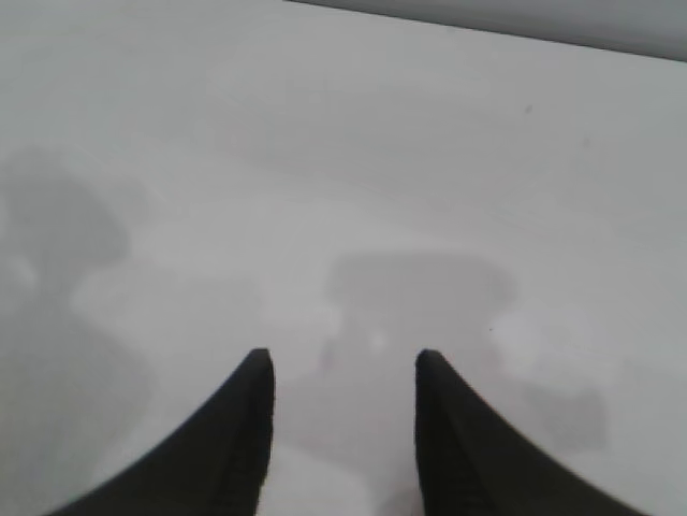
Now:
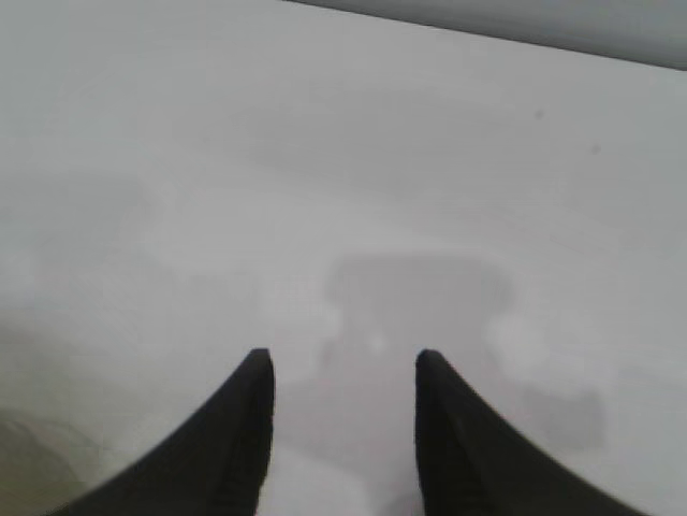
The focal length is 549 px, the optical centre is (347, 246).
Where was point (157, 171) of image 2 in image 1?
[154, 172]
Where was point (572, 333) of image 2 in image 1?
[571, 330]
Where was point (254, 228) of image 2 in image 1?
[253, 228]
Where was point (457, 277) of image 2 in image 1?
[456, 275]
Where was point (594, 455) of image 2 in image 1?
[593, 451]
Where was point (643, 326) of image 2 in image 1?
[642, 322]
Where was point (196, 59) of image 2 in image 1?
[192, 59]
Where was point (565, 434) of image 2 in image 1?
[564, 431]
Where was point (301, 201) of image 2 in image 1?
[298, 201]
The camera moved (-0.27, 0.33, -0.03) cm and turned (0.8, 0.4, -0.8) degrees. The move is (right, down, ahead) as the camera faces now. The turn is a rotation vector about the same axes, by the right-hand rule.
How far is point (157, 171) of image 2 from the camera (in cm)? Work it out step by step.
Match in image 1: (154, 172)
Lens distortion: small
Without the rotation = (154, 172) rotated by (-0.8, -0.4, 0.8) degrees = (151, 177)
Disparity in x = 151 - 157 = -6 px, too small to triangulate
Estimated depth: about 31.0 cm
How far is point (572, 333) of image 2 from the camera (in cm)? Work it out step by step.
Match in image 1: (571, 330)
Lens distortion: small
Without the rotation = (571, 330) rotated by (-0.8, -0.4, 0.8) degrees = (566, 341)
Disparity in y = 341 - 333 = 8 px, too small to triangulate
Estimated depth: about 26.3 cm
